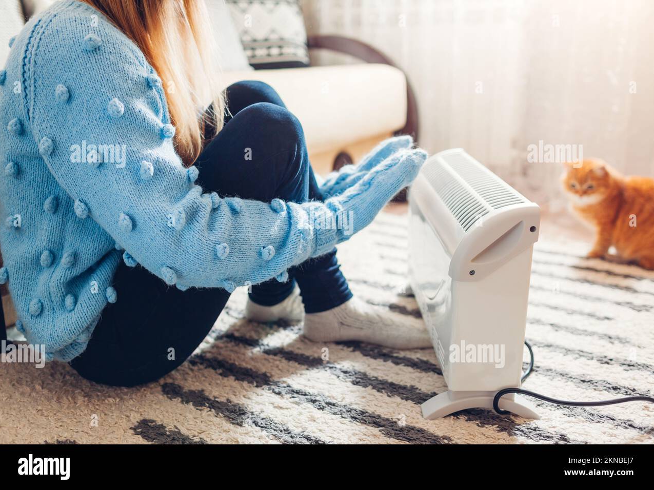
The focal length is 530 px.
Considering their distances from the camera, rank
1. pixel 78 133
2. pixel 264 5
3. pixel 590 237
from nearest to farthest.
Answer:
pixel 78 133, pixel 590 237, pixel 264 5

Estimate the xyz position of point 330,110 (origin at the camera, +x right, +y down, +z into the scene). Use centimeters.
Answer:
(1, -37, 148)

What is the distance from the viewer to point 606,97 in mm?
1752

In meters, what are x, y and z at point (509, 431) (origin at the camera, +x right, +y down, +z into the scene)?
(0.25, 0.26, 0.73)

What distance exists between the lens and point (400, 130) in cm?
207

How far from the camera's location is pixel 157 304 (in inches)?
27.7

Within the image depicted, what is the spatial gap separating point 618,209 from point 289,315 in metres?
0.87

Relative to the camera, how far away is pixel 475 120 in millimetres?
1981

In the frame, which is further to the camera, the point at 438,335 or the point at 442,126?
the point at 442,126

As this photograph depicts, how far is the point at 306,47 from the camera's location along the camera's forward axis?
6.68 feet

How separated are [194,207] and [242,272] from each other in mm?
106

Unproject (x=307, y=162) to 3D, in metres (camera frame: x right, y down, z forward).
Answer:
(-0.03, -0.13, 0.82)

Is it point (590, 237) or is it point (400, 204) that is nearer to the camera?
point (590, 237)

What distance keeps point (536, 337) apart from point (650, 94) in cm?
117

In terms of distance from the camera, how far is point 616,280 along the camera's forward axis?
4.03ft

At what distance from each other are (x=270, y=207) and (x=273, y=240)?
5 cm

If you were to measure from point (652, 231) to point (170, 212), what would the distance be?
3.81 ft

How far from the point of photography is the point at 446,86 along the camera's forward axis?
199cm

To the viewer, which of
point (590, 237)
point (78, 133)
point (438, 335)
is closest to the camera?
point (78, 133)

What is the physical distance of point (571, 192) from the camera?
135 cm

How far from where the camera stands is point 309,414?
769 mm

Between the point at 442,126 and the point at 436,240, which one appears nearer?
the point at 436,240

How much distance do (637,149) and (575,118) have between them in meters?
0.22
